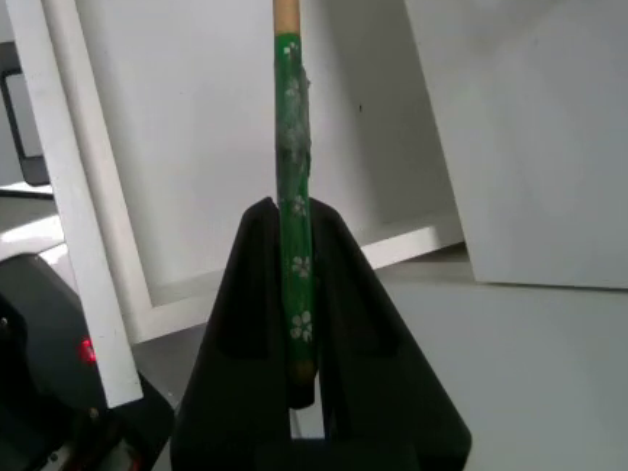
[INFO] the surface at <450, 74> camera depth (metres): 0.303
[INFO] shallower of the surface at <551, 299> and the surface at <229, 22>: surface at <551, 299>
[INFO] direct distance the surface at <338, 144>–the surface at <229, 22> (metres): 0.150
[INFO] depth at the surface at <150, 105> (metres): 0.397
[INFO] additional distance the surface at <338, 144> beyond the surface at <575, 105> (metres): 0.210
